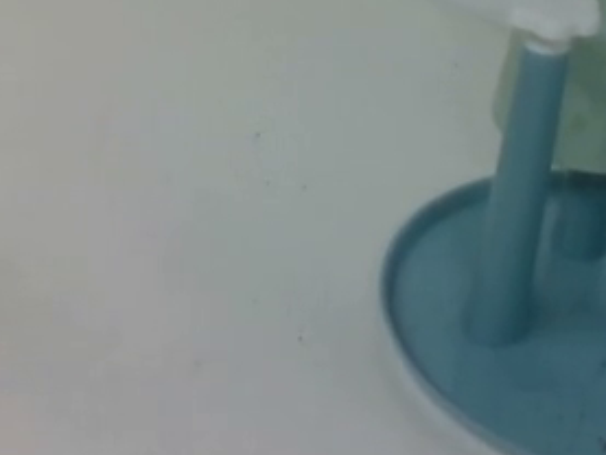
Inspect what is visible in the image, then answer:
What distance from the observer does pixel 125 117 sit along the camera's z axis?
0.585 metres

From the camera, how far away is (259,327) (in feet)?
1.576

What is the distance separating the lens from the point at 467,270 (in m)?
0.487

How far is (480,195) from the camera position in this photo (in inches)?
20.30

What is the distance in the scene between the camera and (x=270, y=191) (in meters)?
0.545

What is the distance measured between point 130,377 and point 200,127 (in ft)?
0.507

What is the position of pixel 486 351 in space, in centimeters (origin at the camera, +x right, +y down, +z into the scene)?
(6.4, 4.3, 45.7)

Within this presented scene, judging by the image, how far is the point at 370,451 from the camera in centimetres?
43.5

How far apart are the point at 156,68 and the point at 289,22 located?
0.253ft

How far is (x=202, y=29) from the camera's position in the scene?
65.0cm

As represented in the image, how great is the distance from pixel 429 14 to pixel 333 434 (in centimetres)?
29.2

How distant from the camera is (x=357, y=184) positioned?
21.64 inches

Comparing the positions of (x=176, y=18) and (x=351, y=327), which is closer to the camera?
(x=351, y=327)

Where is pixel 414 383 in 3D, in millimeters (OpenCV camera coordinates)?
(39, 54, 458)

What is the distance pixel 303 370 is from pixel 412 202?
0.108 m

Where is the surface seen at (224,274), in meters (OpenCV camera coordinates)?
(-0.029, 0.018, 0.503)

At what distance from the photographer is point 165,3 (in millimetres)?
667

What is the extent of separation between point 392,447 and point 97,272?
13.6 cm

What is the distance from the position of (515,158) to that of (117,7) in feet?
1.017
